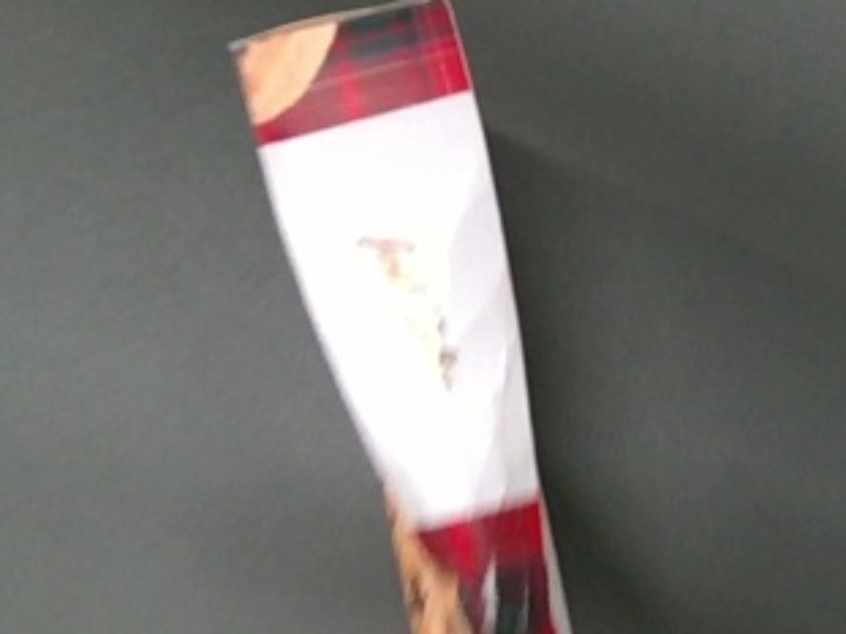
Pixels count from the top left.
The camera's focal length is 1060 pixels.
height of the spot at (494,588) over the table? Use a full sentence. The spot at (494,588) is 77 mm above the table.
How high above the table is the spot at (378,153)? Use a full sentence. Relative to the table, the height of the spot at (378,153) is 78 mm.
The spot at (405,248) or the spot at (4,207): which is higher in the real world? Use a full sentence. Of the spot at (405,248) and the spot at (4,207), the spot at (405,248) is higher.
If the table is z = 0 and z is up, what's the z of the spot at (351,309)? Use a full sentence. Measured up from the table, the spot at (351,309) is at 76 mm.
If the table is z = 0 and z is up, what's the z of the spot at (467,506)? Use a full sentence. Measured up from the table, the spot at (467,506) is at 77 mm.
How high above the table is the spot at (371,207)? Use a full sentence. Relative to the table, the height of the spot at (371,207) is 78 mm.
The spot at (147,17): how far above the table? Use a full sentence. Measured up from the table, the spot at (147,17) is at 0 mm.
